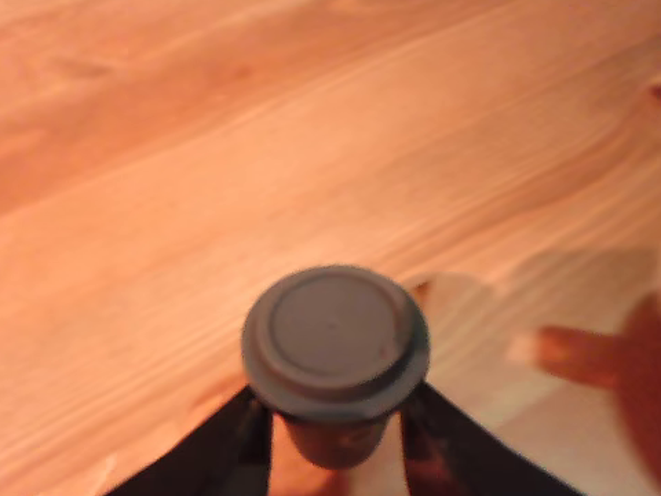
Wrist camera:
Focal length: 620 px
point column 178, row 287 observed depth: 7 in
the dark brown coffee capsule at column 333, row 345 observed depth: 5 in
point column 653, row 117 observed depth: 9 in
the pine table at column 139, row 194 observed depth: 8 in
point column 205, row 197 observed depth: 8 in
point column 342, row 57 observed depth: 10 in
